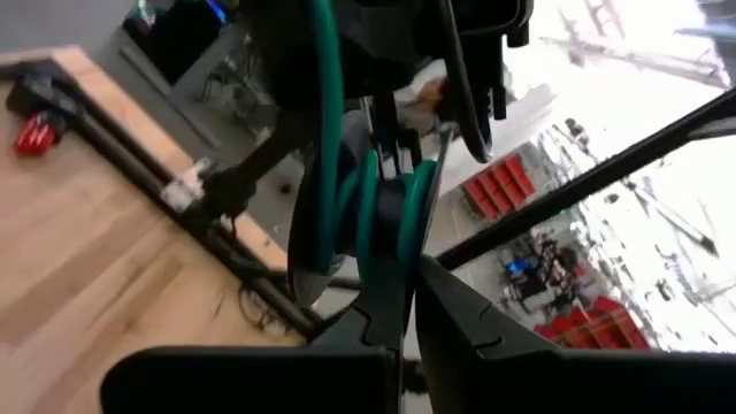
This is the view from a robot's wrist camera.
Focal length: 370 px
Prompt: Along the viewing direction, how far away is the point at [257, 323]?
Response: 75.8 centimeters

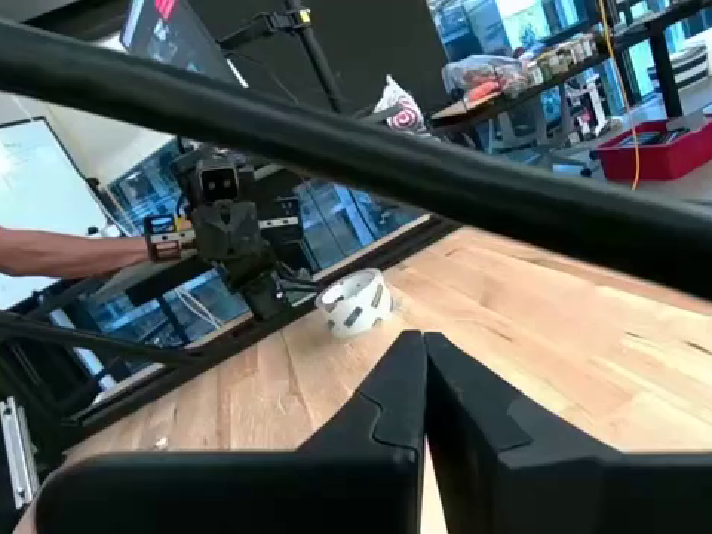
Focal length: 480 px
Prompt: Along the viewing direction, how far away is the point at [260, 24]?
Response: 129.5 centimeters

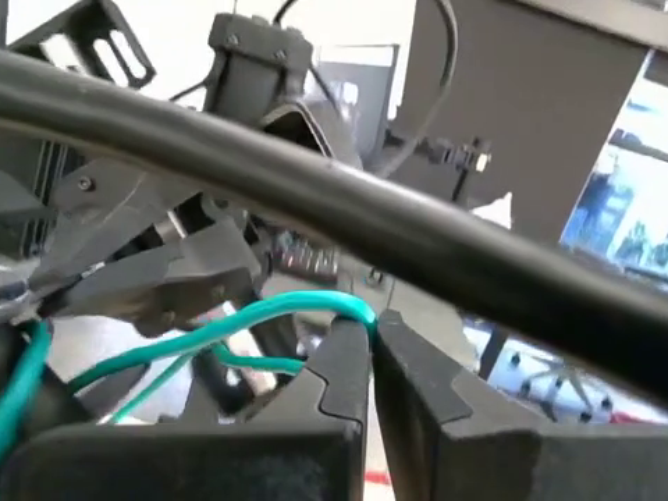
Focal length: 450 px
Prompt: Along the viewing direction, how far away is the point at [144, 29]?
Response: 277.4 centimeters

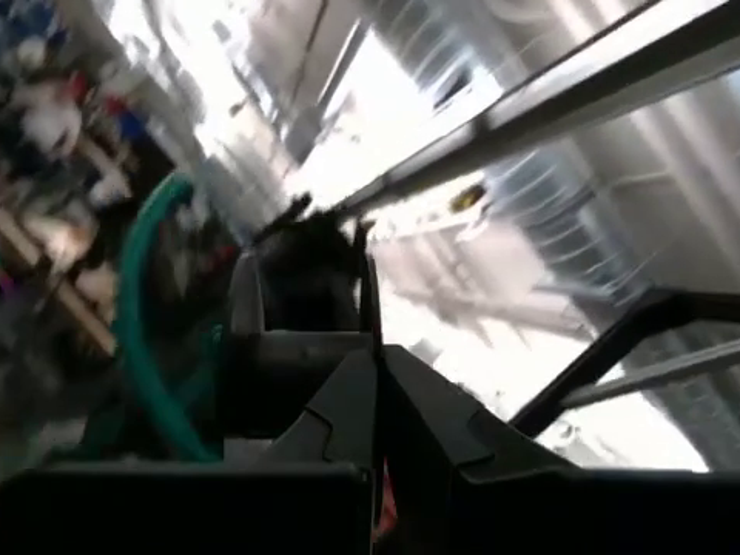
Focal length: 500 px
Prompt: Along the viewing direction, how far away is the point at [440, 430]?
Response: 6.8 centimeters

